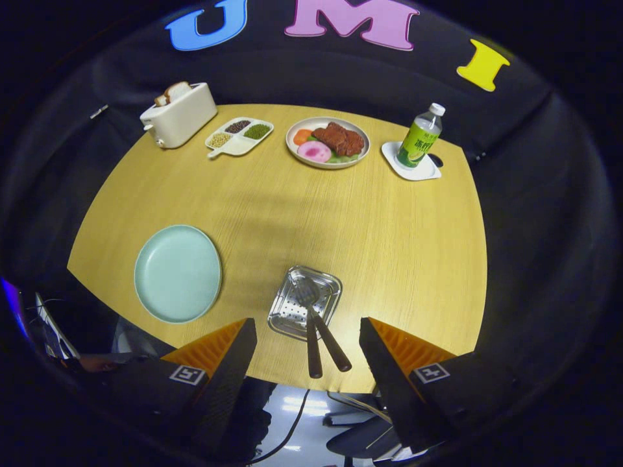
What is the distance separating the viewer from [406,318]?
1.017 ft

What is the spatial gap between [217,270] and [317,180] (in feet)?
0.925

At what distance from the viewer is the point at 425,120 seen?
0.308 m

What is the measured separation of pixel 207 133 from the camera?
0.528m

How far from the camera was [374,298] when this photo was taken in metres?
0.328

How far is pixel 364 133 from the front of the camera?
45.8 centimetres

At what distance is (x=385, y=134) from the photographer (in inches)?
19.91

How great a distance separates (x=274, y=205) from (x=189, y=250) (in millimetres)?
192

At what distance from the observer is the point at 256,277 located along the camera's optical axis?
0.345 meters

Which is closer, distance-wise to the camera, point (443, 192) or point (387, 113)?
point (443, 192)

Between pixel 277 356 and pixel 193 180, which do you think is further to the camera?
pixel 193 180

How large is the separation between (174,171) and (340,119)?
18.42 inches

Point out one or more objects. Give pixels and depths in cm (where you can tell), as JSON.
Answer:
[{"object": "bare plate", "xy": [177, 272], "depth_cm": 33.9}, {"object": "holder", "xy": [289, 312]}]

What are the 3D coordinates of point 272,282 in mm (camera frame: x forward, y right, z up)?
(342, -64, -93)

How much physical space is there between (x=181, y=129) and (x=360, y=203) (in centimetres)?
54.2

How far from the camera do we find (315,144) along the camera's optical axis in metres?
0.461

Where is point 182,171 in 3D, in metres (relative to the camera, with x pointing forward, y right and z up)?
(0.456, -0.331, 0.188)

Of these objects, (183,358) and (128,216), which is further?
(128,216)
